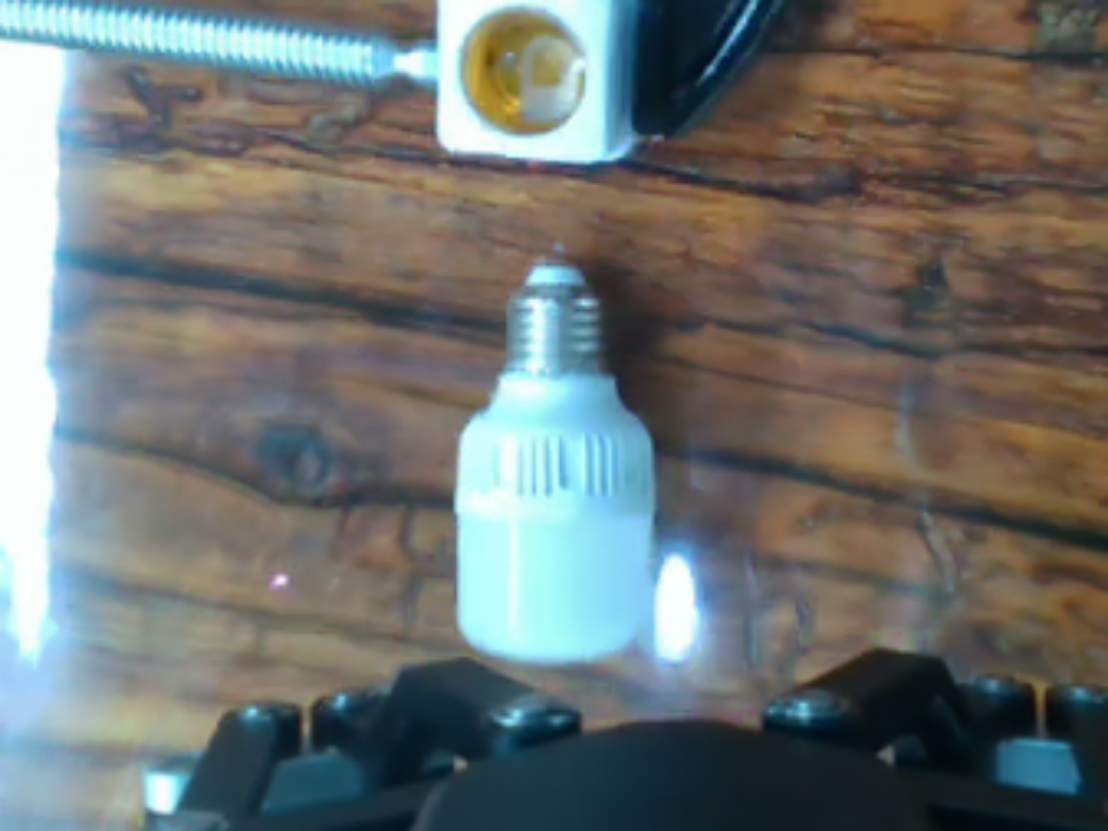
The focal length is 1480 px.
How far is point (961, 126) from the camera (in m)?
0.370
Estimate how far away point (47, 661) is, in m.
0.435
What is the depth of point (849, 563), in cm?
40.0
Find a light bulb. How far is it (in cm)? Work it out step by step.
Location: (554, 451)
Edge pixels: (554, 264), (554, 661)
Size in the image = 661 - 264 = 397 px
Actual size: about 9.7 cm
Depth = focal length * actual size / size in the image = 1480 * 9.7 / 397 = 36.2 cm
